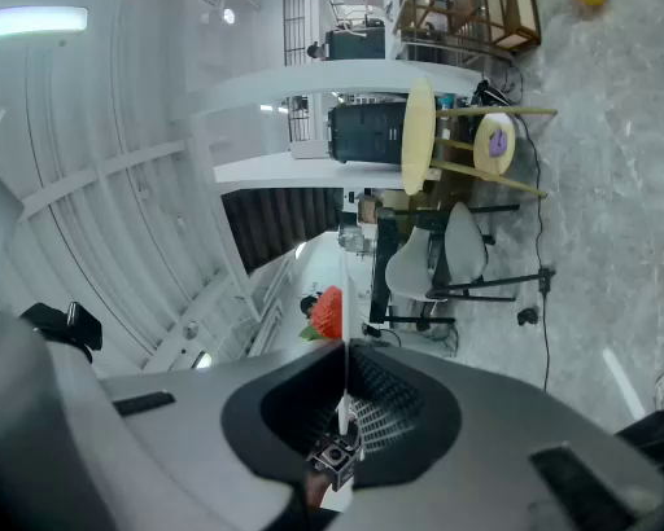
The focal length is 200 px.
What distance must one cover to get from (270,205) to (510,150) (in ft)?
7.559

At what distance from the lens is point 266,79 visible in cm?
95.6

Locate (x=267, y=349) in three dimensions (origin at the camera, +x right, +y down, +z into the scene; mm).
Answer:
(-925, 1216, 2742)

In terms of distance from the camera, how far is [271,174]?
1.783 meters

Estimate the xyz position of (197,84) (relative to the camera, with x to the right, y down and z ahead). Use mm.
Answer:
(-1205, -1496, 1098)

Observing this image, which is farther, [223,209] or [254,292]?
[254,292]

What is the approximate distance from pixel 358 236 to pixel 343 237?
0.192m

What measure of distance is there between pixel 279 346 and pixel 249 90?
296.6 cm

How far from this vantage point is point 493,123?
1.833 feet

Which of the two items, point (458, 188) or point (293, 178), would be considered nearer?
point (458, 188)

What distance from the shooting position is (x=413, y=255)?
39.40 inches

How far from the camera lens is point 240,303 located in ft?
8.070

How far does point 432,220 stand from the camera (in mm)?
1035

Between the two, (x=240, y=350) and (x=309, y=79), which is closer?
(x=309, y=79)

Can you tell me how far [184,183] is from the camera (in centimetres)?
150.4

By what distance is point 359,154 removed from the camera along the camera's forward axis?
1.407 metres

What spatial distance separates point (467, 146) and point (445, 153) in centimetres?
35.1

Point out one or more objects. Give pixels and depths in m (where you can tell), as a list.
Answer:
- strawberry [327,310]
- yellow table [420,134]: 0.539 m
